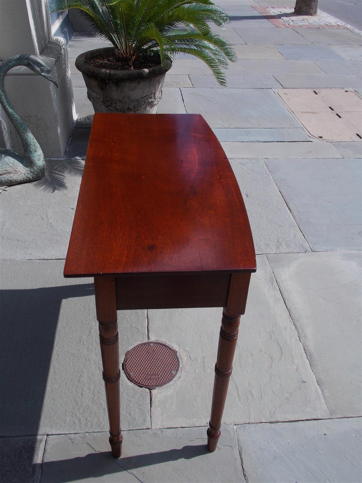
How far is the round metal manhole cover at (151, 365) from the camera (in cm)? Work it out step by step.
Endpoints: (122, 365), (180, 365)
True span ≈ 29.8 cm
Span in the image = 180 − 122 = 58 px
Focal length ≈ 410 px
Distance from the camera = focal length × true span / span in the image = 410 × 29.8 / 58 = 210.7 cm
